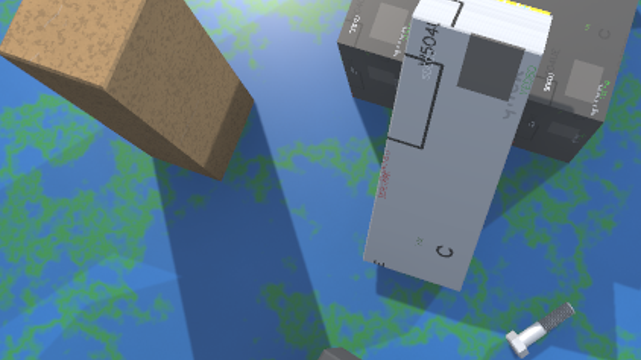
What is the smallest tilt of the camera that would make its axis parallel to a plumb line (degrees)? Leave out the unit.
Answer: 14
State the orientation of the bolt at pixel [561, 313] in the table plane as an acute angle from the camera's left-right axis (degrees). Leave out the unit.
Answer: 33
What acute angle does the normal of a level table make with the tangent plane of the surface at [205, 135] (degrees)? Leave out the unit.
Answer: 0
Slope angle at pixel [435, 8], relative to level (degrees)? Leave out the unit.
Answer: 37
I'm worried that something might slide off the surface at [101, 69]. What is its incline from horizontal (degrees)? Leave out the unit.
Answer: 1
